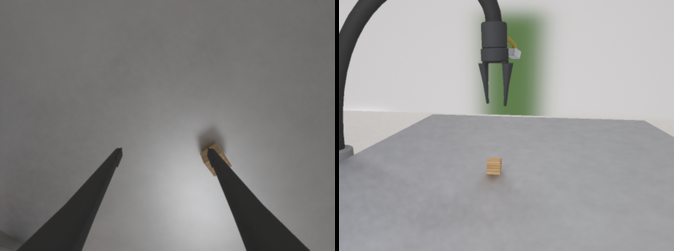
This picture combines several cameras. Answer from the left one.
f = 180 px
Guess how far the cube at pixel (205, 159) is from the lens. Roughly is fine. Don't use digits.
thirty centimetres
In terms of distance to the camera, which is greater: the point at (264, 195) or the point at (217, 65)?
the point at (264, 195)
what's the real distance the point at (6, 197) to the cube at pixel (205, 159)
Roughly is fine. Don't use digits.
thirty-nine centimetres
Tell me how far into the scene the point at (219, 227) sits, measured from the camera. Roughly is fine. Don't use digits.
forty centimetres
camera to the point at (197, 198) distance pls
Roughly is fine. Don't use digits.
thirty-seven centimetres
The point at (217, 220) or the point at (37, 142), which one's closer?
the point at (37, 142)
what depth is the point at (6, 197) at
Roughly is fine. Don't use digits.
thirty-six centimetres
